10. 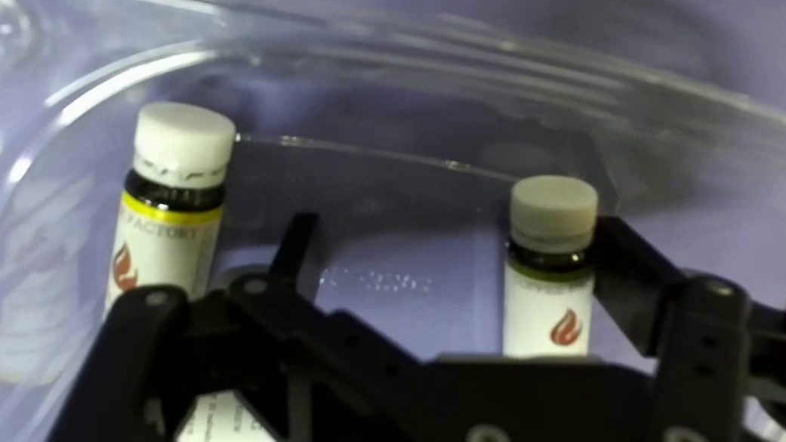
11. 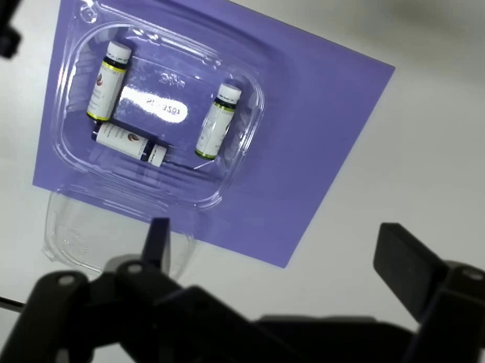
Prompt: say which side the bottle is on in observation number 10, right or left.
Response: right

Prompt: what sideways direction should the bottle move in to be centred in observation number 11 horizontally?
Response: right

